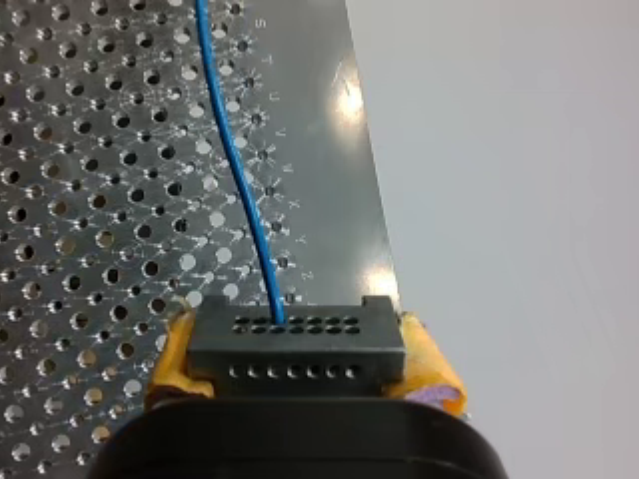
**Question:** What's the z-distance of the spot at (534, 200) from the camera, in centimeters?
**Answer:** 36.9 centimeters.

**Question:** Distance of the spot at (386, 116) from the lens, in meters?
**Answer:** 0.352 meters.

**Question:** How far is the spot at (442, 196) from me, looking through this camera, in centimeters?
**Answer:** 35.8 centimeters.

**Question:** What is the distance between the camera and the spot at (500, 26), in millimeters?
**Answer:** 368 millimeters.

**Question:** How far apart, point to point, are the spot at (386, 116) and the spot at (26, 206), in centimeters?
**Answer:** 20.3 centimeters.

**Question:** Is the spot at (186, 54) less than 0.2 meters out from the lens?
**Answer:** No.

